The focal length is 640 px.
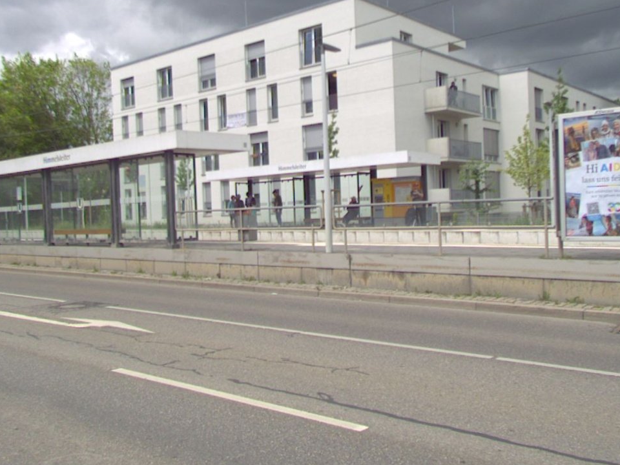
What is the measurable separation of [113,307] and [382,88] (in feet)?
96.5

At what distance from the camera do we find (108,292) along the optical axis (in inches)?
495

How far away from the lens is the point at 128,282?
1470 cm

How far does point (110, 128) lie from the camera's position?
219 feet

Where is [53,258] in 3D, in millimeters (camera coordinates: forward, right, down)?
(18963, -7644, 765)

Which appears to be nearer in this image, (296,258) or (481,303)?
(481,303)

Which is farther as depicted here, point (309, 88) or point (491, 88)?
point (491, 88)

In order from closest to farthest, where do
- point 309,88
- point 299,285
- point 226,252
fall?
1. point 299,285
2. point 226,252
3. point 309,88

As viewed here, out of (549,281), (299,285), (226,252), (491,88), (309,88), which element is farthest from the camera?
(491,88)

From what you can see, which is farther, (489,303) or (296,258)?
(296,258)

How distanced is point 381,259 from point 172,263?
5963 millimetres

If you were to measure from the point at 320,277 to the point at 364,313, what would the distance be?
3.27 meters

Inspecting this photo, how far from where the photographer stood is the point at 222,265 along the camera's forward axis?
14391 millimetres

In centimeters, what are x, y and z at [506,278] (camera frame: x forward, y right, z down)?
(1028, 307, 70)

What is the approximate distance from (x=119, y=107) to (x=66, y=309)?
152 feet

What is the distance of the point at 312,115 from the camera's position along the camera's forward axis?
40.6 meters

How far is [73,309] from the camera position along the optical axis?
10218 millimetres

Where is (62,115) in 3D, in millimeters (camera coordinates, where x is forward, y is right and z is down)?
(69849, -27289, -12502)

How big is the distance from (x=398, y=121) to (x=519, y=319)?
96.3ft

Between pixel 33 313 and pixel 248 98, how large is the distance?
118 feet

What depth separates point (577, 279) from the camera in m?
9.64

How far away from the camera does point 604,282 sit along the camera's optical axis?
9404mm

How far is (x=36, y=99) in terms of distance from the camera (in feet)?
220
